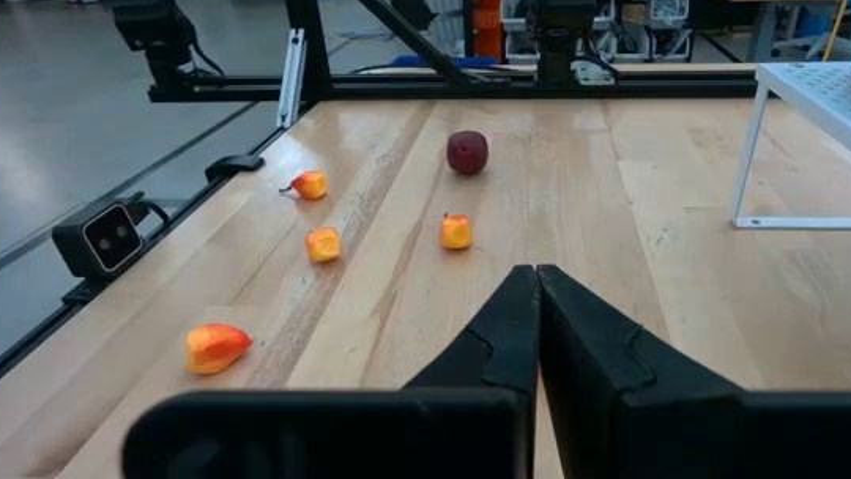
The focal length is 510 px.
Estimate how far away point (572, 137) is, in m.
0.61
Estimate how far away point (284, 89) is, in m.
0.71
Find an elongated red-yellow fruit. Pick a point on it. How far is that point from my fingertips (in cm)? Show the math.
Where the fingertips would meet: at (532, 283), depth ≈ 10.9 cm
Elongated red-yellow fruit: at (219, 342), depth ≈ 31.0 cm
Ahead = object depth − fingertip depth = 31.0 − 10.9 = 20.1 cm
Right of the fingertips ≈ -17.3 cm
Down from the fingertips ≈ 7.1 cm
Straight-line distance = √(ahead² + right² + down²) = √(20.1² + (-17.3)² + 7.1²) = 27.5 cm
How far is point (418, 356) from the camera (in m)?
0.32
